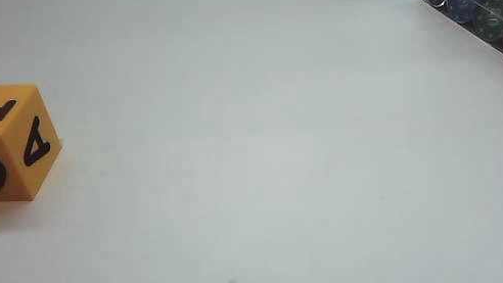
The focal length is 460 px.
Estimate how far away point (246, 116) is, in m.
0.340
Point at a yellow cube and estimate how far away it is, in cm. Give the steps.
Pixel: (6, 149)
Edges: (5, 86), (7, 201)
Apparent size = √((7 − 5)² + (201 − 86)²) = 115 px
True size ≈ 6.8 cm
Distance = focal length × true size ÷ apparent size = 460 × 6.8 ÷ 115 = 27.2 cm
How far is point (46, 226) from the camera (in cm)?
26.2
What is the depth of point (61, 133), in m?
0.328
